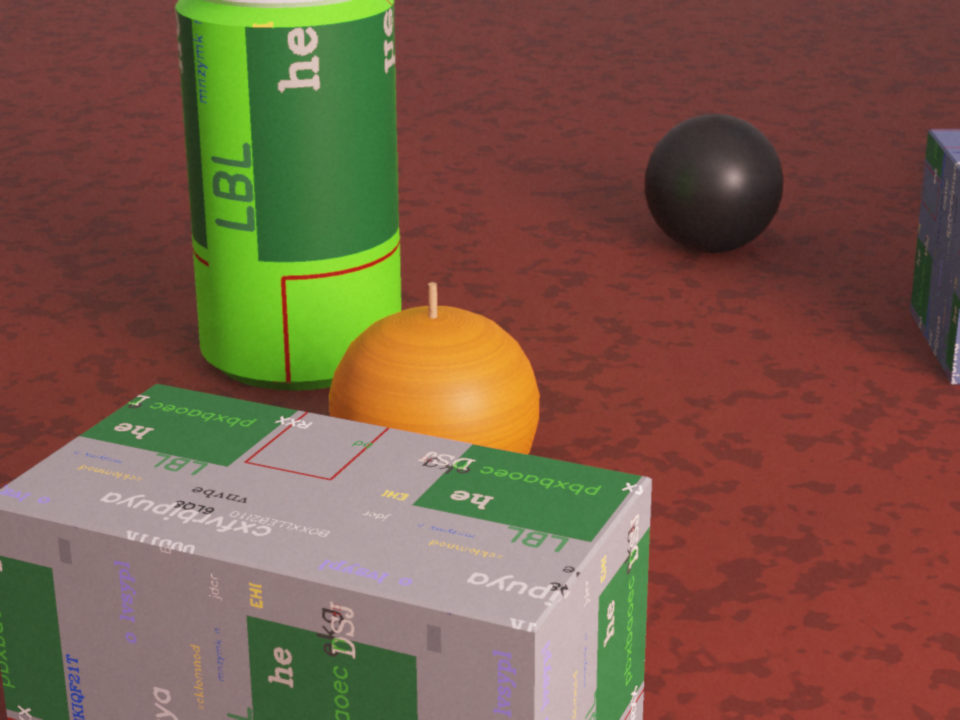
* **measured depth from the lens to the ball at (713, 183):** 70 cm
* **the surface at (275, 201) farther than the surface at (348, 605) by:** 23 cm
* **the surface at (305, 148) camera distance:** 57 cm
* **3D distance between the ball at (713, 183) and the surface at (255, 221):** 21 cm
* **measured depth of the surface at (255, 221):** 58 cm
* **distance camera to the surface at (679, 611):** 47 cm
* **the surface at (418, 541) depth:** 36 cm
